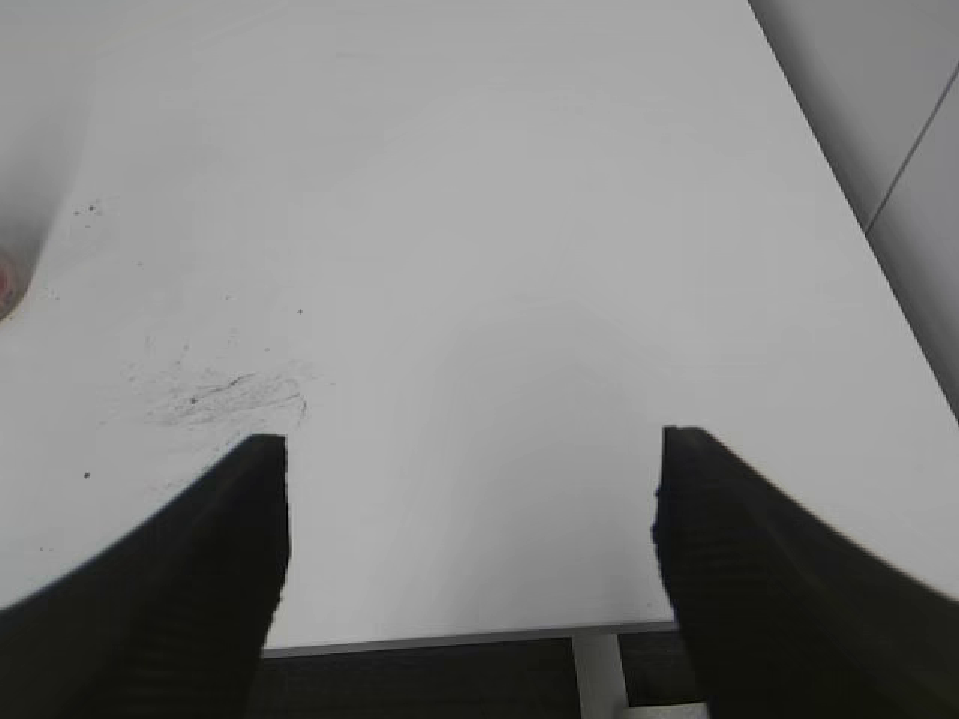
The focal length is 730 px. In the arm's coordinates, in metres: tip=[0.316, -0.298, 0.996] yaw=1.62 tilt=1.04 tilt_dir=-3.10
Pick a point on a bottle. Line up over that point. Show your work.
Bottle: at (8, 283)
Going straight down, the gripper lands at: (464, 709)
Error right in the image ≈ -0.269 m
Error up in the image ≈ 0.233 m
Image right, in the arm's axes = (cos(yaw), sin(yaw)) = (cos(1.62), sin(1.62)) = (-0.049, 0.999)
Image up, in the arm's axes = (-sin(yaw), cos(yaw)) = (-0.999, -0.049)
Move = error right × image right + error up × image up = -0.269 × (-0.049, 0.999) + 0.233 × (-0.999, -0.049) = (-0.220, -0.280) m
Target = tip + move = (0.316, -0.298) + (-0.220, -0.280) = (0.096, -0.578) m
Distance to move = √((-0.220)² + (-0.280)²) = 0.356 m
Lined up before the move (within 0.02 m)? 0.356 ≥ 0.02, so no
